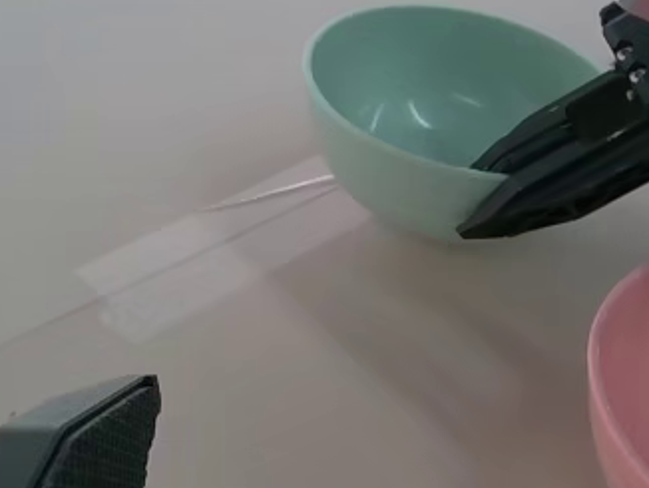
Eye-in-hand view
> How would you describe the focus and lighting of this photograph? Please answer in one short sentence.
The image is slightly soft, with diffuse lighting and faint shadows on the surface.
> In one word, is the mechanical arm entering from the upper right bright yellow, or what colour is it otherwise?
Black
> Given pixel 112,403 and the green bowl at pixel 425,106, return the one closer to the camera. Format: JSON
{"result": "pixel 112,403"}
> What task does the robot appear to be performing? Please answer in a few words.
Grasping or moving a bowl
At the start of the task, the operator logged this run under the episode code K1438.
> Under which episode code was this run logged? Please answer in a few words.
Episode code K1438
